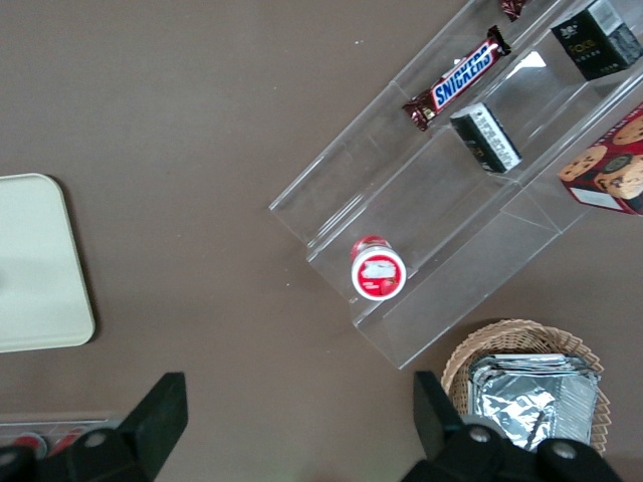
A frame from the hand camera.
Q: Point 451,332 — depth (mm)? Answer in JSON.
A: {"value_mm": 588}
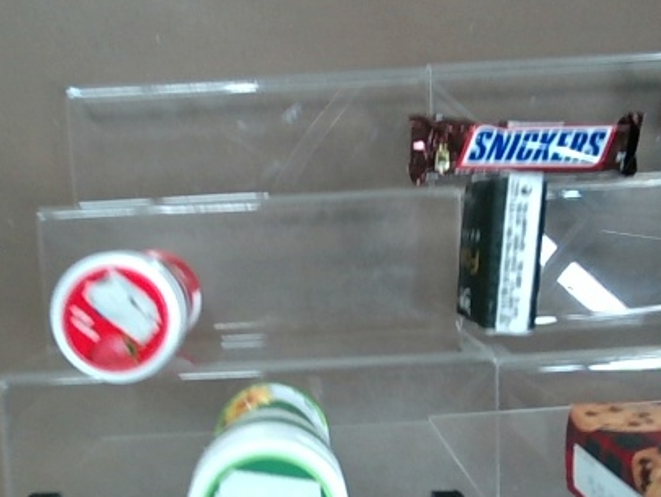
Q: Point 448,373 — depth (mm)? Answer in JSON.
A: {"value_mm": 294}
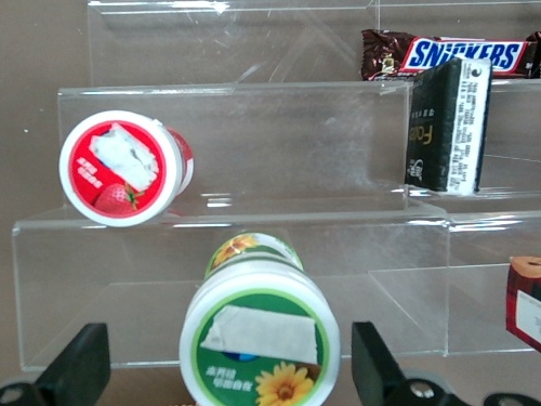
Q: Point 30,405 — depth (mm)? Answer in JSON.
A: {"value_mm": 94}
